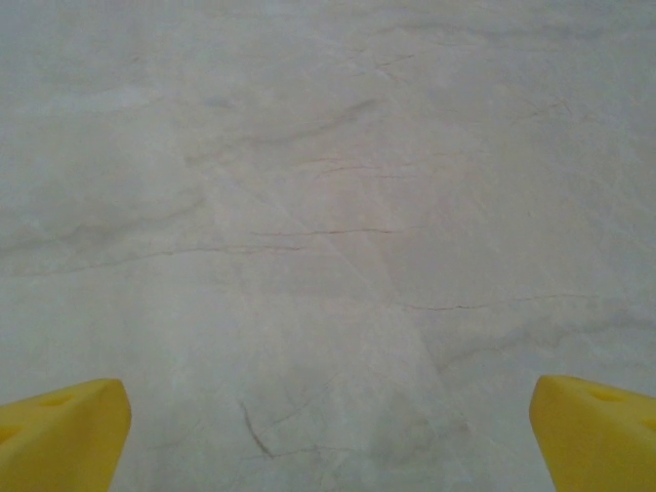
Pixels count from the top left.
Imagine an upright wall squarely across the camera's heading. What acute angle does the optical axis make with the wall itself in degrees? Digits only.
20
